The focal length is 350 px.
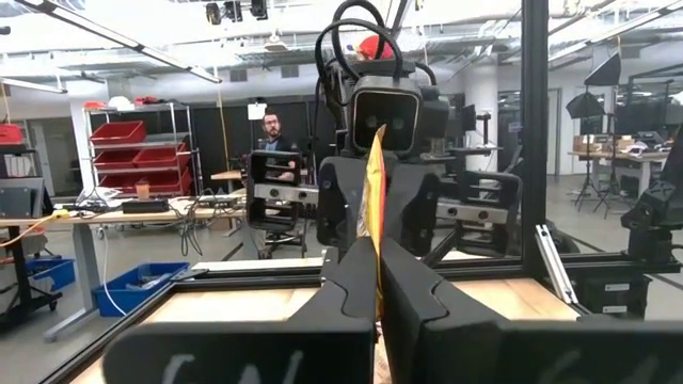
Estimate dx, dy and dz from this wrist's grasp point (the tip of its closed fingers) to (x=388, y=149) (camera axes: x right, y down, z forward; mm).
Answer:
(22, -52, 140)

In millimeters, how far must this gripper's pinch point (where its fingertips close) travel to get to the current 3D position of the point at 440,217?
132

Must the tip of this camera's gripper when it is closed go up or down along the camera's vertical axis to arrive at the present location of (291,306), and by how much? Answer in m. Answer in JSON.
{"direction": "down", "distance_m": 0.181}

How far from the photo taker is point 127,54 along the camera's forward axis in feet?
14.925

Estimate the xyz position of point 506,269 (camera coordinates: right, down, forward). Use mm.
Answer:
(325, 149, 690)

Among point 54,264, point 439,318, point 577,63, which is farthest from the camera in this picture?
point 577,63

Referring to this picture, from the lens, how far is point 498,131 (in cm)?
433.7

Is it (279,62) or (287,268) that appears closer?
(287,268)

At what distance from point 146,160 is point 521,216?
451.4 centimetres

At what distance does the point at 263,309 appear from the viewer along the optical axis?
24.18 inches

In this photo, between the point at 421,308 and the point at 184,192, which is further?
the point at 184,192

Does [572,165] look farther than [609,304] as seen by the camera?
Yes

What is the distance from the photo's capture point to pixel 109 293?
236.7cm

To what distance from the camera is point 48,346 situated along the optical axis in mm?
2063

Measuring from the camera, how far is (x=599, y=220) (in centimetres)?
369.7

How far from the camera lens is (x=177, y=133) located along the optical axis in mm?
4488

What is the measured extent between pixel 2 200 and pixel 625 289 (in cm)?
300.0

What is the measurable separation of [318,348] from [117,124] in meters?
5.305

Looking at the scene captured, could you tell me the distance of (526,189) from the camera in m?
0.658

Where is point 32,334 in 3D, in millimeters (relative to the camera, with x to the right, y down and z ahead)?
(-2011, 900, 2208)

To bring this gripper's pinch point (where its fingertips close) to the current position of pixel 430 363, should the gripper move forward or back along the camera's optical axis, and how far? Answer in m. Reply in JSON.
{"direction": "back", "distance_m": 0.051}

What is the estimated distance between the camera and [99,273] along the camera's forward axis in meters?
2.553

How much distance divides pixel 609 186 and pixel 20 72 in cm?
765.8

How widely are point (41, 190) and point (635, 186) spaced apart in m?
5.861

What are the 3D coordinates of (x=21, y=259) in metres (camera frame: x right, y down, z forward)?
(-2.193, 0.441, 2.325)

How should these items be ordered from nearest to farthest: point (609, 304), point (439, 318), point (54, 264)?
point (439, 318), point (609, 304), point (54, 264)

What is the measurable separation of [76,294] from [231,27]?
344.3 cm
